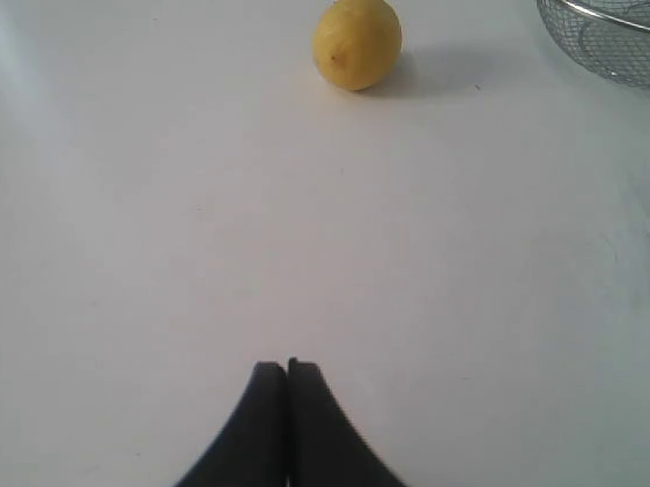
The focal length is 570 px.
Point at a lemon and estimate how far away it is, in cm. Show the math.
Location: (357, 43)
Edge pixels: (312, 45), (401, 45)
Size in the image = 401 - 312 = 89 px
Physical size ~ 5.8 cm
Distance from the camera = focal length * physical size / size in the image = 570 * 5.8 / 89 = 37.1 cm
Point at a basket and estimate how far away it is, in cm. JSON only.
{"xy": [602, 34], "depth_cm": 35.1}
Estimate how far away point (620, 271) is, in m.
0.274
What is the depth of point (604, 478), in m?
0.211
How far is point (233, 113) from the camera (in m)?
0.389
